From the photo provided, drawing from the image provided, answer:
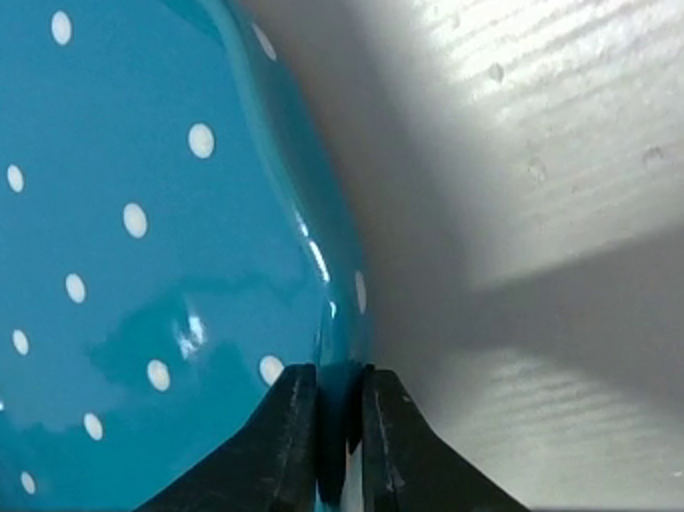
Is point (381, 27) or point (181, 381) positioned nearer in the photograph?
point (381, 27)

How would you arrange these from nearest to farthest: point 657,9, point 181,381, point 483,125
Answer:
1. point 657,9
2. point 483,125
3. point 181,381

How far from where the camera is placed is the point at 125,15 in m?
0.163

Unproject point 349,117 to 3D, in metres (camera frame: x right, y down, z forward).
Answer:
(0.001, -0.027, 0.153)

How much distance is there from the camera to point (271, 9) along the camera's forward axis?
0.154 meters

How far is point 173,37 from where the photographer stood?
15.7 cm

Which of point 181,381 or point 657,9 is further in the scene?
point 181,381

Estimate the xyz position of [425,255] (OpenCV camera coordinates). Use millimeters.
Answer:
(16, 0, 154)

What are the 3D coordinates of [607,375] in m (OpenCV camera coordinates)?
(0.048, 0.021, 0.141)

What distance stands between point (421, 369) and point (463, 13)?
72 mm

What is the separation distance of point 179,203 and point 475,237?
0.064 m

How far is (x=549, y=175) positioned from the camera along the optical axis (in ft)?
0.442

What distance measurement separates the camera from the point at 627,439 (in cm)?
14.3

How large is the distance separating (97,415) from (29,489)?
0.050 m

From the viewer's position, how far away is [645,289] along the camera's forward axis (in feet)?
0.433

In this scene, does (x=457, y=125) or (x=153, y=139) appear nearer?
(x=457, y=125)

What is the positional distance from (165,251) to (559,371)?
8.8 cm

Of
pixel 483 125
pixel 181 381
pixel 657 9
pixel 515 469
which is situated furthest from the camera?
pixel 181 381

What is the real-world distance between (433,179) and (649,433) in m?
0.060

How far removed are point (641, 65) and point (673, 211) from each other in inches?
0.92

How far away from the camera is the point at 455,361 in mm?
159

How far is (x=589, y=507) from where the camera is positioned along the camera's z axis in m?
0.153

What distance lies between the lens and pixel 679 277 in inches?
5.03
